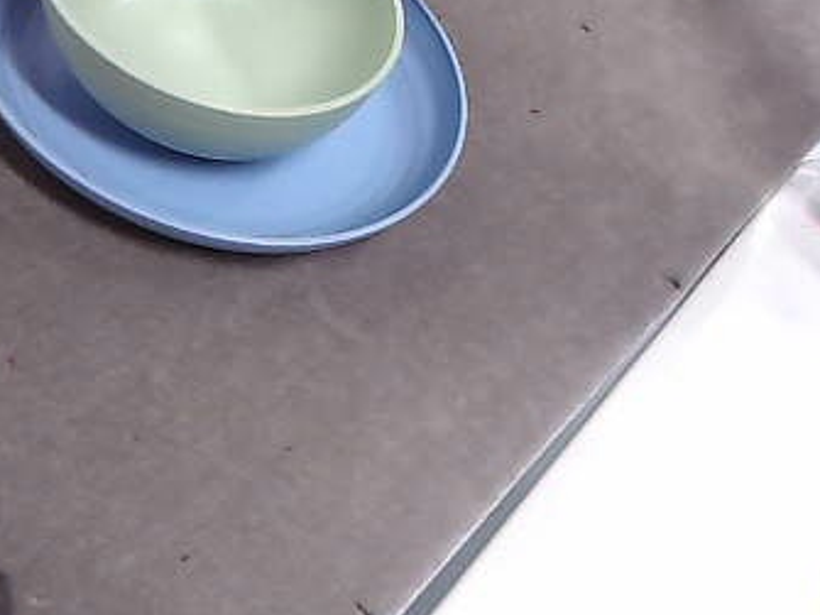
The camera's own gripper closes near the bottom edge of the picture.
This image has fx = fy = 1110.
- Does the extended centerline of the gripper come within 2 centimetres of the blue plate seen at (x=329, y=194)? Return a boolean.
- False
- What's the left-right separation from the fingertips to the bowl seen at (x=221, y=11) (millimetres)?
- 88 millimetres left
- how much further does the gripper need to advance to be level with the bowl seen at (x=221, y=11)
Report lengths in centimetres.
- ~38.2 centimetres
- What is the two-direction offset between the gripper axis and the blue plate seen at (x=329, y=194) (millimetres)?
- 41 millimetres left and 37 millimetres down
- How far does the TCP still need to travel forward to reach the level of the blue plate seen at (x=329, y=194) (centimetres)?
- ~33.3 centimetres
